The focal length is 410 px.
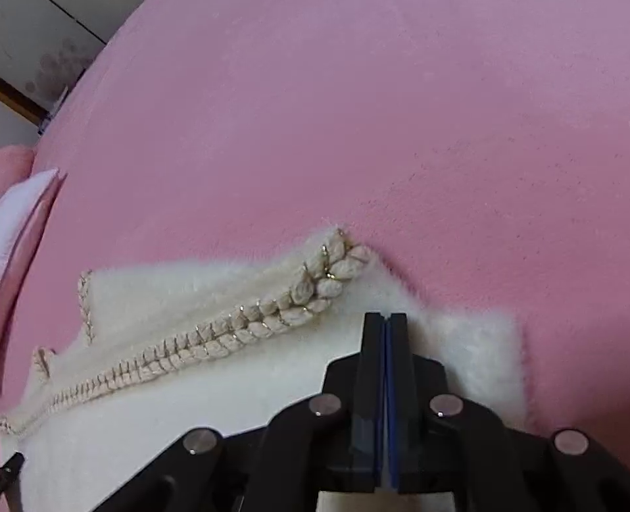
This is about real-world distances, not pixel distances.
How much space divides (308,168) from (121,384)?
161 mm

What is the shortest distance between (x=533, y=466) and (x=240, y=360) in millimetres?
119

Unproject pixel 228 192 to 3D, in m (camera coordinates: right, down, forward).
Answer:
(-0.048, -0.034, 0.216)

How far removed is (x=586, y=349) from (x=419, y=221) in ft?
0.225

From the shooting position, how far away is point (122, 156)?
15.63 inches

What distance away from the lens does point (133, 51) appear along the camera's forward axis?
2.104 ft

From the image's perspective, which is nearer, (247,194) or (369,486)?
(369,486)

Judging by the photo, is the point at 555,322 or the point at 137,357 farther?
the point at 137,357

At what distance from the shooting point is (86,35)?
148.1 centimetres

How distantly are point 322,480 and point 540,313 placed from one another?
71 millimetres

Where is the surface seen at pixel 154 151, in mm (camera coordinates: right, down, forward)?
(-146, -88, 332)

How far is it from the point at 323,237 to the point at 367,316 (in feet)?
0.135

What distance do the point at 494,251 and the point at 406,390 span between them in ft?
0.170

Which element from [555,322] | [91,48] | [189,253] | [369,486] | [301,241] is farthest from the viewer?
[91,48]

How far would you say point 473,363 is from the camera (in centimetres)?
10.4

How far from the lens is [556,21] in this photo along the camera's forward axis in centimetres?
12.1

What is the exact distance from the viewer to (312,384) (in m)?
0.135

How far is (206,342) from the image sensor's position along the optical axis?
16.8 centimetres

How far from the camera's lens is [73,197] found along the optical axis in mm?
500

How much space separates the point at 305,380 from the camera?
0.452 ft

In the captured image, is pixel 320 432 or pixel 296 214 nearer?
pixel 320 432

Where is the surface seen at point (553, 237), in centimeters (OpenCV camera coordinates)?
(6.7, -0.4, 10.0)

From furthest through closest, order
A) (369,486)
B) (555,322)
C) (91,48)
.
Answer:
(91,48) → (555,322) → (369,486)
